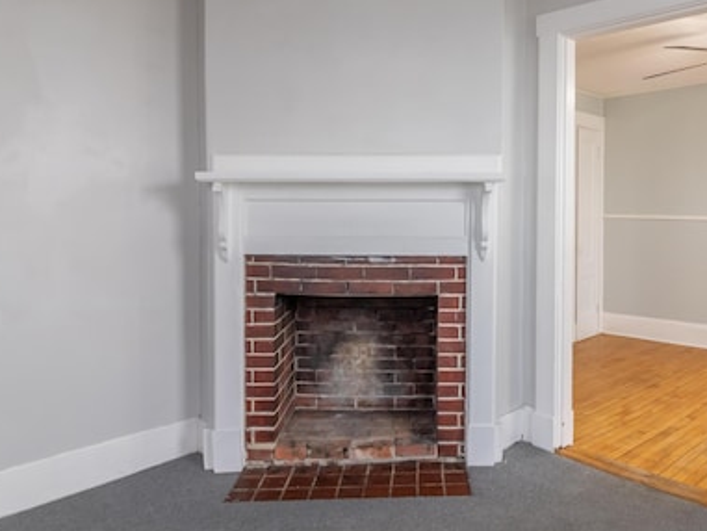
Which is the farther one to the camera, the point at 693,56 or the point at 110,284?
the point at 693,56

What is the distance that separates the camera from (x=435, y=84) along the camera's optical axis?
284 cm

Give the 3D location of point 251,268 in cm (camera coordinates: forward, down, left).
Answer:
(292, 1, 48)

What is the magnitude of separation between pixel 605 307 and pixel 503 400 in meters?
3.53

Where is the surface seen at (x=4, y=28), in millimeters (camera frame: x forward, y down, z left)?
(2537, -952, 1398)

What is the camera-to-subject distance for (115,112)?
2837 mm

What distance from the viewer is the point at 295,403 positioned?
3451 mm

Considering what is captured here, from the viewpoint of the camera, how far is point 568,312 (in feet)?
10.6

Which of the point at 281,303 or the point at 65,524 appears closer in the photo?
the point at 65,524

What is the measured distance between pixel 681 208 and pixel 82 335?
201 inches

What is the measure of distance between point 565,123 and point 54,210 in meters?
2.40

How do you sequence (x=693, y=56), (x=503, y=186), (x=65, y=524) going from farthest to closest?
(x=693, y=56)
(x=503, y=186)
(x=65, y=524)

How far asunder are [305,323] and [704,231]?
400 cm

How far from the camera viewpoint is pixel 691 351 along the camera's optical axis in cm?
521

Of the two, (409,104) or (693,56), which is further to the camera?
(693,56)

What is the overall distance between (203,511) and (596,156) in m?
5.04

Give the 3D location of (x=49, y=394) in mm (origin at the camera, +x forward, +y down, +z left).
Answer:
(2717, 554, 1304)

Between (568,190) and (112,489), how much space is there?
2573 millimetres

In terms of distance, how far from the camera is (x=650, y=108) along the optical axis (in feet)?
18.5

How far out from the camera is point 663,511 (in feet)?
7.96

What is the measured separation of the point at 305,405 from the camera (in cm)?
345

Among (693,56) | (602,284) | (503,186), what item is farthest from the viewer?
(602,284)

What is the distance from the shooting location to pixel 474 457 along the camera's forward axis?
9.53 ft
